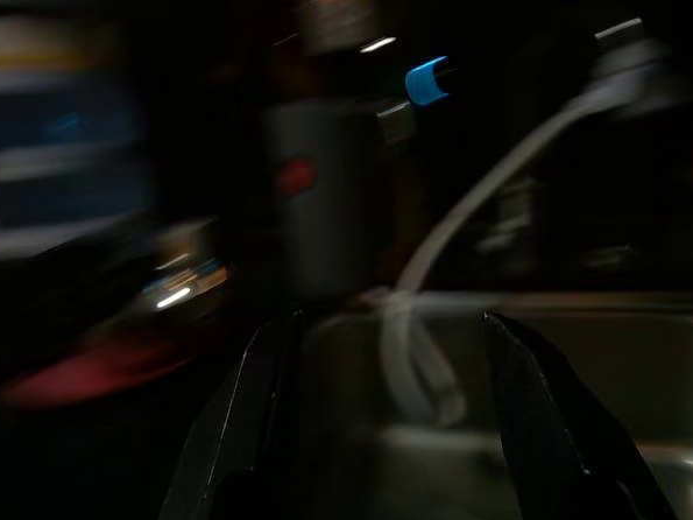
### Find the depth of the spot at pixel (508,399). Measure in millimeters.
94 mm.

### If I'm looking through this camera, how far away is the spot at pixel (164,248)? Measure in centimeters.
77.3 cm.

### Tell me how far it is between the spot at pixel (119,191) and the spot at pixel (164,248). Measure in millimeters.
113 mm.

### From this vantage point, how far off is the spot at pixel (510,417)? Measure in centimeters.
9.2 cm.

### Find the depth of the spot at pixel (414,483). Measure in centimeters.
57.8 cm.

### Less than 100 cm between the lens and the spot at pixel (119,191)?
Yes.

